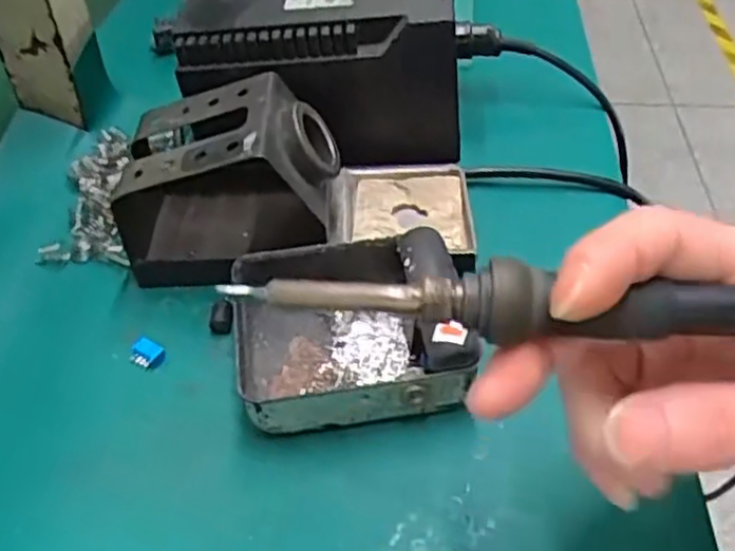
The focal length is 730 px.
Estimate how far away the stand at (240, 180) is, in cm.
34.2
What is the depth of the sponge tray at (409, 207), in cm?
36.1
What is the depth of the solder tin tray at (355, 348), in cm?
30.3
